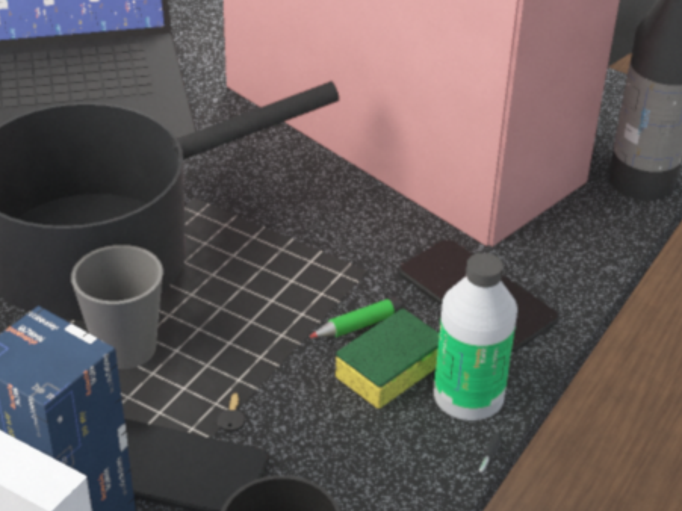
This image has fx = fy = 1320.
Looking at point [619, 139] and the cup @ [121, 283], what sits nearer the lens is the cup @ [121, 283].
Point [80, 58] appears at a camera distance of 5.2 ft.
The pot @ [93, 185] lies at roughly 4.6 ft from the camera.
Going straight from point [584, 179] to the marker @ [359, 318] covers 1.1 ft.
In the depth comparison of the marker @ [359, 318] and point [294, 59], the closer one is the marker @ [359, 318].
